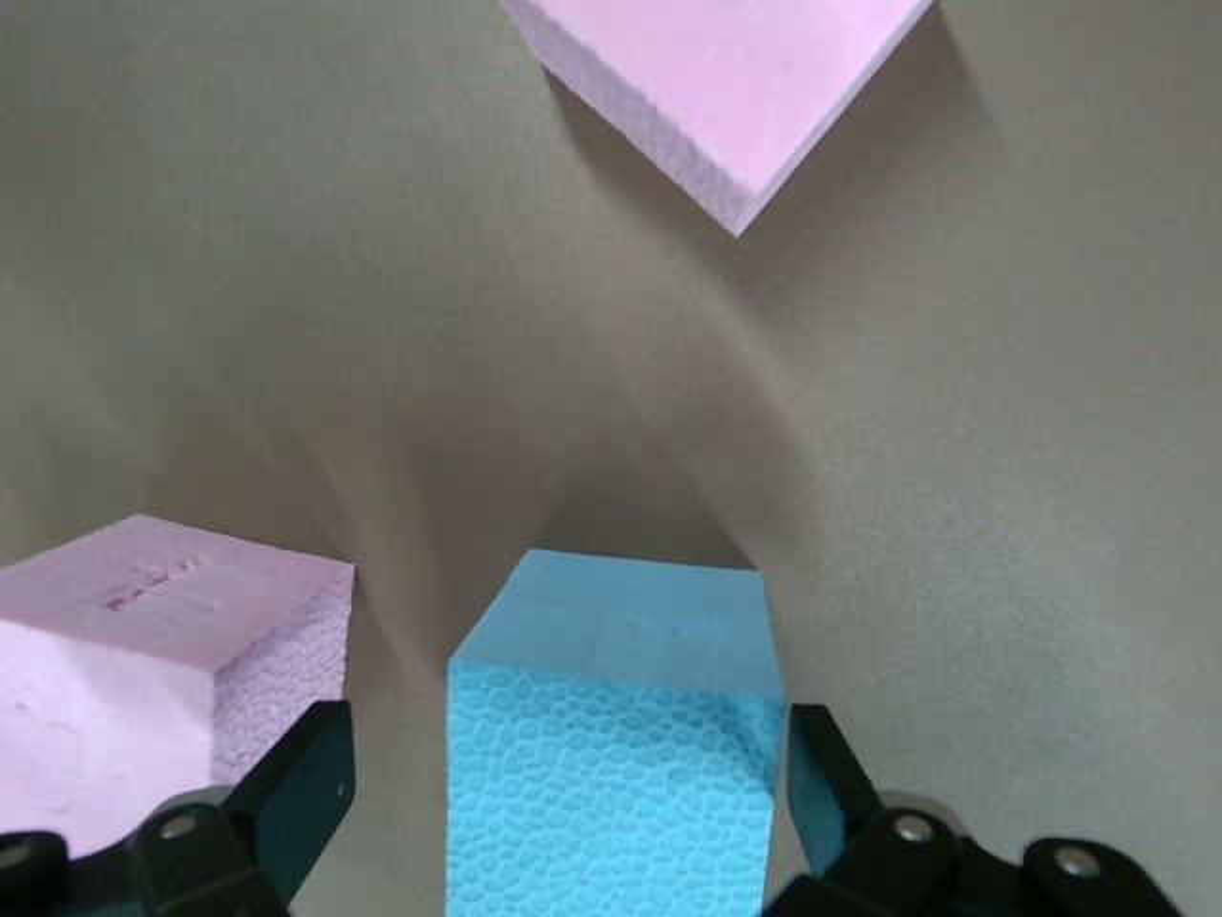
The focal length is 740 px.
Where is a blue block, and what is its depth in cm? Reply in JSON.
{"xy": [617, 698], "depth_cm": 12.7}
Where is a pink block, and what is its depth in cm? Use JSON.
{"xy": [167, 648], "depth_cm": 14.5}
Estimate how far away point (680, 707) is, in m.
0.13
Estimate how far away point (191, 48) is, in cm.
17.3
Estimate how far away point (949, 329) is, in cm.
16.5
